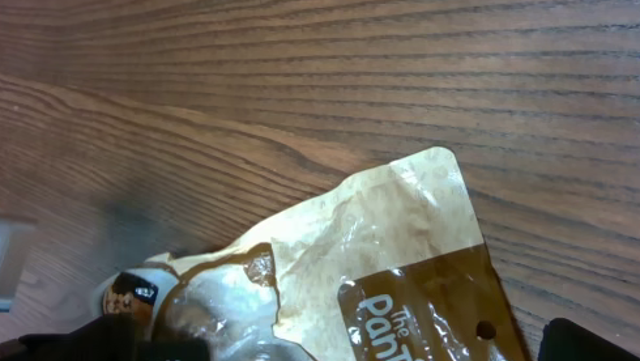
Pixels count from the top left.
What's the distance to the spot at (179, 90) from the camera position, in cm? Tell me briefly.
Close to 24.6 centimetres.

Which sits closer to the camera, the spot at (165, 38) or the spot at (460, 123), in this frame? Tell me briefly.
The spot at (460, 123) is the nearer one.

What depth does the camera see the spot at (536, 29) at, in cm? Tell me briefly.
It's roughly 14.9 centimetres from the lens.

Say whether the spot at (13, 309) is located less than 50 centimetres from the camera that shot this.
Yes.

